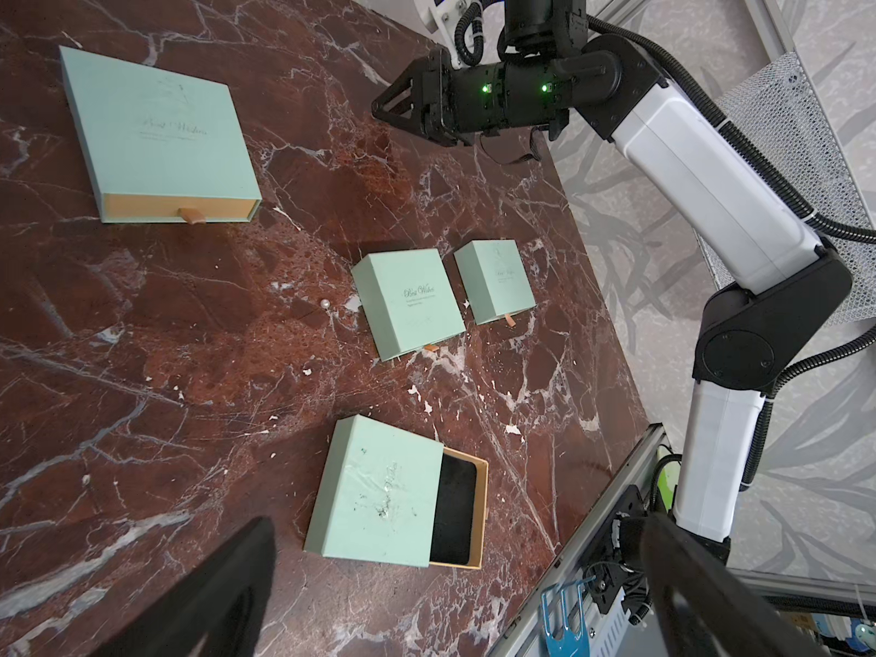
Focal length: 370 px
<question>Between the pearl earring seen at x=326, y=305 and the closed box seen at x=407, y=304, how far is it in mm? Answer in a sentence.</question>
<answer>distance from the closed box to the pearl earring is roughly 73 mm</answer>
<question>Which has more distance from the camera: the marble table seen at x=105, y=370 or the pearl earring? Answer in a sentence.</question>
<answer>In terms of distance to the camera, between the pearl earring and the marble table the larger belongs to the pearl earring.</answer>
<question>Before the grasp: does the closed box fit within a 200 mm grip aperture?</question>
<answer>Yes</answer>
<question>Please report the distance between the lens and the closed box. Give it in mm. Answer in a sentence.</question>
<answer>As far as I can tell, the closed box is 351 mm from the camera.</answer>
